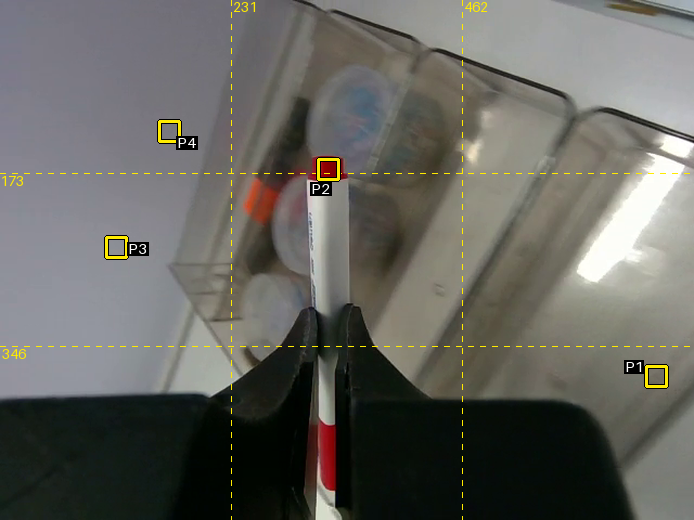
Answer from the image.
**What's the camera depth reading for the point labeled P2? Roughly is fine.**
The point labeled P2 sits about 5 in away.

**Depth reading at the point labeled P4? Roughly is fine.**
Its depth is about 14 in.

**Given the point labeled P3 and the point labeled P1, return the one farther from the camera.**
The point labeled P3 is the farther one.

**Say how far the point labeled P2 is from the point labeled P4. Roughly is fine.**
Around 11 in, point to point.

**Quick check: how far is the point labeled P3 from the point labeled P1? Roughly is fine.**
~17 in

